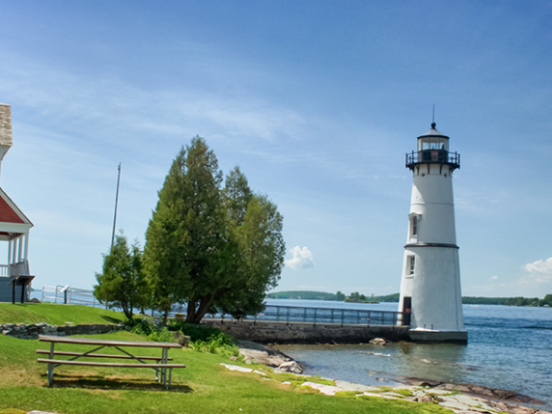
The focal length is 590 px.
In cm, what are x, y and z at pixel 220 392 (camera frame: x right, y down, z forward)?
(-122, 407, 1276)

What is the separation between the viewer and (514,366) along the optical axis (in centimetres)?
3503

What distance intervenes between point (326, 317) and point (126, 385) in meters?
38.5

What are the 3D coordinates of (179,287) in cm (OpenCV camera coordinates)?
(-497, 416, 3028)

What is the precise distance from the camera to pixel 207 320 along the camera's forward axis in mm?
42340

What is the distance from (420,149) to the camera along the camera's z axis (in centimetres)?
4730

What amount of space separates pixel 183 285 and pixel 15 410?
70.7ft

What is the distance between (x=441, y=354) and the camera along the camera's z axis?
1546 inches

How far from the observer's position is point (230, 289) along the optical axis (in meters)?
33.3

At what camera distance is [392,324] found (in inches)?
1945

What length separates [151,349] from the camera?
62.0 feet

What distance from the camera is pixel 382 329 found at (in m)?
47.7

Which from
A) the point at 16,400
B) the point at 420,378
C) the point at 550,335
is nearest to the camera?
the point at 16,400

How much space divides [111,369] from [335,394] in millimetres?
5592

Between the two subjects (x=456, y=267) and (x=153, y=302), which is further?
(x=456, y=267)

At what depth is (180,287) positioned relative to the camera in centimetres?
3033

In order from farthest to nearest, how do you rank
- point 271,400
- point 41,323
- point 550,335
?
1. point 550,335
2. point 41,323
3. point 271,400

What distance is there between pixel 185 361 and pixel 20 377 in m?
5.44

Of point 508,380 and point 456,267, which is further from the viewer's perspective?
point 456,267

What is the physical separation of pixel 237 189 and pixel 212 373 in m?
29.2

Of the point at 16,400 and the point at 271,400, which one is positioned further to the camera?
the point at 271,400

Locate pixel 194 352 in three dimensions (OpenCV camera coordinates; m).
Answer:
(-2.89, 5.16, 20.58)

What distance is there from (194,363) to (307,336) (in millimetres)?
29692
